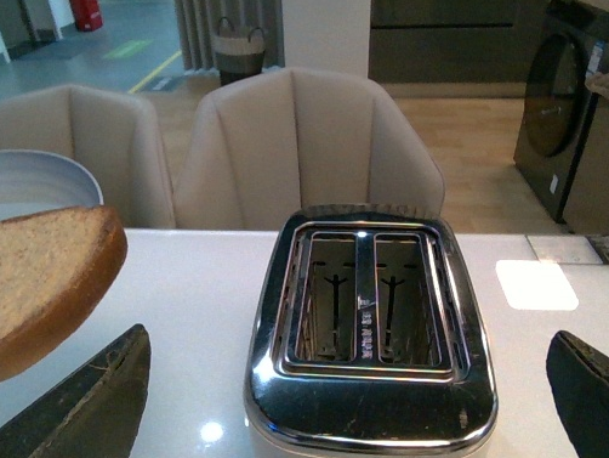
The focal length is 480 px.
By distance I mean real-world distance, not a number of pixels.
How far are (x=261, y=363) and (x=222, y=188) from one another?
614mm

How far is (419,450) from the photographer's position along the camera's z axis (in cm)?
24.8

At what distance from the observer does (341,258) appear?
42.2cm

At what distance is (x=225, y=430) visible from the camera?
0.468 metres

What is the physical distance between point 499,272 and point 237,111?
20.69 inches

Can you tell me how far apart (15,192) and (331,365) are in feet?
0.829

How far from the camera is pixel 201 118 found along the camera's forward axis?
0.869m

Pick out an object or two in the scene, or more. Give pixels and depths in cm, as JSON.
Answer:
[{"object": "bread", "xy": [5, 292], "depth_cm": 21.2}, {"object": "toaster", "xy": [368, 400], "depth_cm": 27.0}, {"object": "washing machine", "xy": [598, 73], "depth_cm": 181.7}]

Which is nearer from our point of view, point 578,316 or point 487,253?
point 578,316

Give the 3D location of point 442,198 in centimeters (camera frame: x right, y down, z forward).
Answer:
(25.3, -5.6, 88.9)

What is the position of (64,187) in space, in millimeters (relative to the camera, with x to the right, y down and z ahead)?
(-165, -28, 333)

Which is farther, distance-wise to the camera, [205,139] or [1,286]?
[205,139]

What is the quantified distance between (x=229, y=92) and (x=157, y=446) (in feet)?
2.044

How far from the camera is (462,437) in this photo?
251 millimetres

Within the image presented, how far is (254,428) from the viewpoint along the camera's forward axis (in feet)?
0.900

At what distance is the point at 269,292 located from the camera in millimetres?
355

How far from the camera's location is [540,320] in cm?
59.1
